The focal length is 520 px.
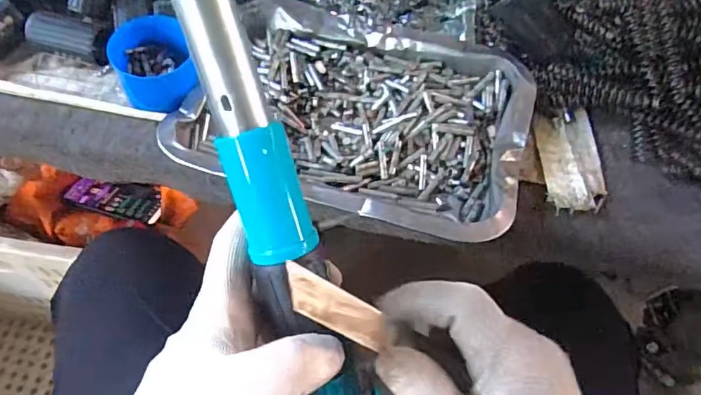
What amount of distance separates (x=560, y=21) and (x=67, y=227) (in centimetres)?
73.2

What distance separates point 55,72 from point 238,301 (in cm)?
32.9

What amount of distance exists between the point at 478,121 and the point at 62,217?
667mm

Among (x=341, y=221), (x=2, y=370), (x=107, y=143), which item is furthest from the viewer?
(x=2, y=370)

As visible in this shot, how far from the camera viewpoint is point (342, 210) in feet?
1.122

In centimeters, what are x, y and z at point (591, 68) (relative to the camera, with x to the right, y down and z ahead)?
(18.9, -10.1, 43.1)

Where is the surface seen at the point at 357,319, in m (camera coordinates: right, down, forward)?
(0.002, 0.052, 0.221)

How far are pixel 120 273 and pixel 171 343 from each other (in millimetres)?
316

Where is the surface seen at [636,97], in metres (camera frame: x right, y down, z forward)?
(0.217, -0.076, 0.419)

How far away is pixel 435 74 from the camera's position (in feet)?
1.424

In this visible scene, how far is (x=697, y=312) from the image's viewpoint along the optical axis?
85.7cm

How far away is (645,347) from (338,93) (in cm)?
76.4

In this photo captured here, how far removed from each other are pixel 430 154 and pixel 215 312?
0.220m

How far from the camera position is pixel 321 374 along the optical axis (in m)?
0.215

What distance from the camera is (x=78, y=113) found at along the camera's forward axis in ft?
1.350

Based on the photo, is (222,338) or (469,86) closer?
(222,338)

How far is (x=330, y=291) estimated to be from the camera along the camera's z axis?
217 millimetres

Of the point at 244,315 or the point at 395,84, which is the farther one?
the point at 395,84

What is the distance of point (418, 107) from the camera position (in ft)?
1.347

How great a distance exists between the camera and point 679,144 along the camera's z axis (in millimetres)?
405

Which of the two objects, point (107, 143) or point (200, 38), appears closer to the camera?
point (200, 38)

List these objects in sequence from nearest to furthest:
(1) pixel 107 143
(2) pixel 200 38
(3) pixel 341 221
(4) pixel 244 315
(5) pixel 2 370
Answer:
(2) pixel 200 38 < (4) pixel 244 315 < (3) pixel 341 221 < (1) pixel 107 143 < (5) pixel 2 370

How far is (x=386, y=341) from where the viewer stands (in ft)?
0.749
